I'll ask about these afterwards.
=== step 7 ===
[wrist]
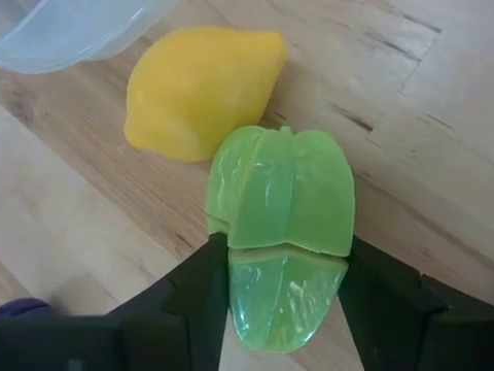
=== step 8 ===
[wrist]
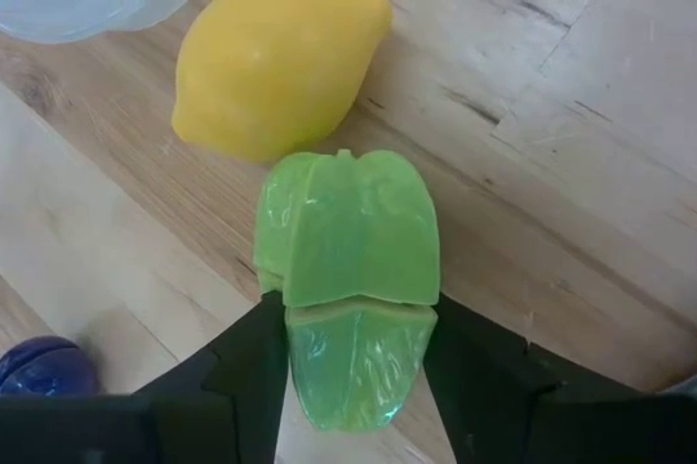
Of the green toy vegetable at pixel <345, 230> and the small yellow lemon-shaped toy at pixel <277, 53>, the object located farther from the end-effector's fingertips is the small yellow lemon-shaped toy.
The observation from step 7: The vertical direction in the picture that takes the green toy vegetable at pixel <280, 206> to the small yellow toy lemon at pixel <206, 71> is up.
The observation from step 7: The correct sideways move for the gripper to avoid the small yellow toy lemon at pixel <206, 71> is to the right.
